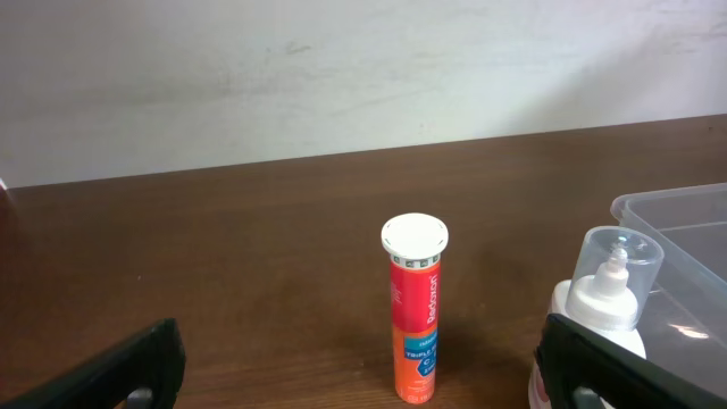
Were the container @ <677, 215> exchanged with an item placed at the very middle of the picture, in which direction, right or left, would the container @ <677, 215> be carried? Answer: left
If you stood in front of the camera facing into its lens, which hand would be on the side of the container @ <677, 215>: left or right? Answer: left
